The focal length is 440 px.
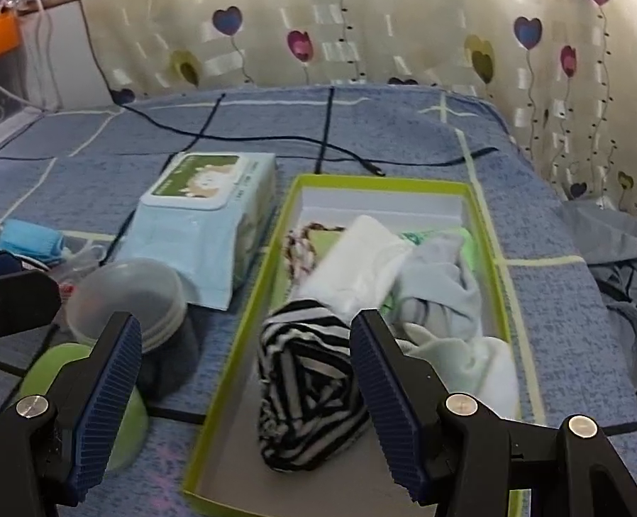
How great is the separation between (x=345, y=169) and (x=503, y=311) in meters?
0.250

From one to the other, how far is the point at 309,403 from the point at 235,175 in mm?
185

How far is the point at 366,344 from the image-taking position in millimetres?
108

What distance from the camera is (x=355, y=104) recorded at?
0.569m

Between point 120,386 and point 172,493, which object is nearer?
point 120,386

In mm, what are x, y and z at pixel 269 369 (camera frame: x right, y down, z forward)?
(-21, 51, 194)

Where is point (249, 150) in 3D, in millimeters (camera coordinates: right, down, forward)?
(-80, -127, 498)

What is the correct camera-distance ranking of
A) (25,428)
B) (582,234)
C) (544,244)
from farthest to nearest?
(582,234), (544,244), (25,428)

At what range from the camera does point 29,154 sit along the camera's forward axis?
50.9 cm

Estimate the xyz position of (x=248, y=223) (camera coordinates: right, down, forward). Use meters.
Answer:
(-0.049, -0.025, 0.301)

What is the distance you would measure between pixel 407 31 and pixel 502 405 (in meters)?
0.545

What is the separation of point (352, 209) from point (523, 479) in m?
0.324

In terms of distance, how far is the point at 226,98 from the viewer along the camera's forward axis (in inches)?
23.91

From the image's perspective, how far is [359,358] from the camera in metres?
0.114

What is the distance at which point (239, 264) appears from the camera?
0.286 m

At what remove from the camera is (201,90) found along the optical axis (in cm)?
64.5

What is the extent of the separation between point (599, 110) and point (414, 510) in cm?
69.8

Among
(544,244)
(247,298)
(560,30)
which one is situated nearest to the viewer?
(247,298)

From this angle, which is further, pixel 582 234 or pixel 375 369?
pixel 582 234

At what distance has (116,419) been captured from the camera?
88 millimetres

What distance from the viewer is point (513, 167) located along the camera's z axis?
16.32 inches

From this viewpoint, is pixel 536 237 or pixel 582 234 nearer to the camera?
pixel 536 237

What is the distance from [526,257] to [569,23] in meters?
0.445
